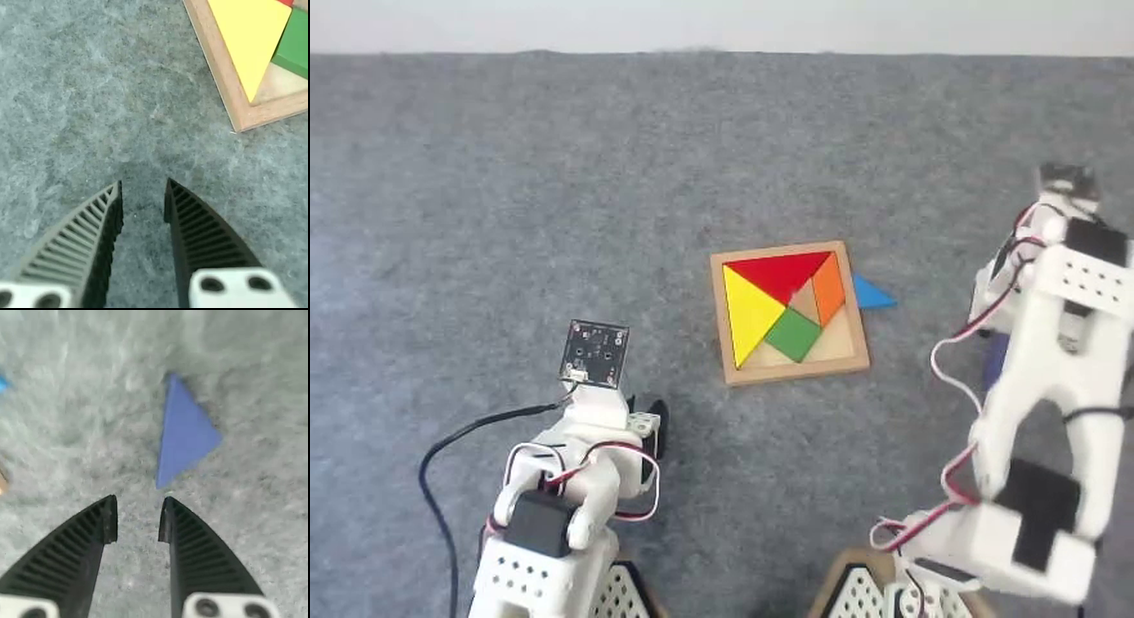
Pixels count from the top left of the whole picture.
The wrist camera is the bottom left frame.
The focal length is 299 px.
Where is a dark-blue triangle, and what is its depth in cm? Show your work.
Location: (186, 432)
Endpoints: (163, 430), (220, 438)
Size in pixels = √((220 − 163)² + (438 − 430)²) = 58 px
Actual size ≈ 3.4 cm
Distance from the camera = focal length × actual size / size in pixels = 299 × 3.4 / 58 = 17.5 cm
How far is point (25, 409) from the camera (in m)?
0.172
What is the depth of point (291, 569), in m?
0.208
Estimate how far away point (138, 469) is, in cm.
18.4
